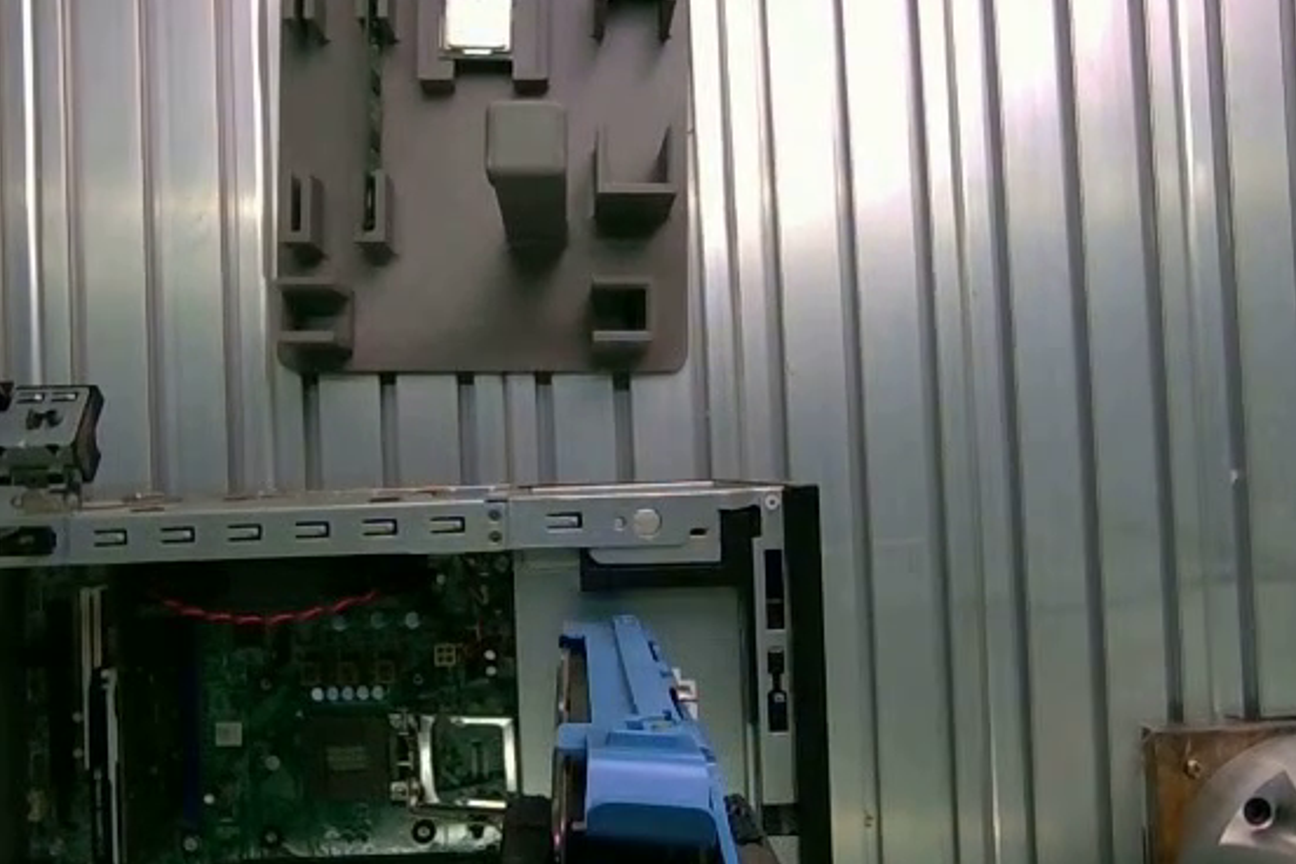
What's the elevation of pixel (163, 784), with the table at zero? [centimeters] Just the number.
5.0
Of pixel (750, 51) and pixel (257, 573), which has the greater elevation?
pixel (257, 573)
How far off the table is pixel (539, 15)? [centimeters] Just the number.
1.7
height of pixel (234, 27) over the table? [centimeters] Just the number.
0.0
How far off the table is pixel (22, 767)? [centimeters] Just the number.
2.0
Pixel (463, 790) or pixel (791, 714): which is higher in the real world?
pixel (791, 714)
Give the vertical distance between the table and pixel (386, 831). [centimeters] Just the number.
1.6
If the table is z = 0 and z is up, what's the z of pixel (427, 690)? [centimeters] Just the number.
1.7
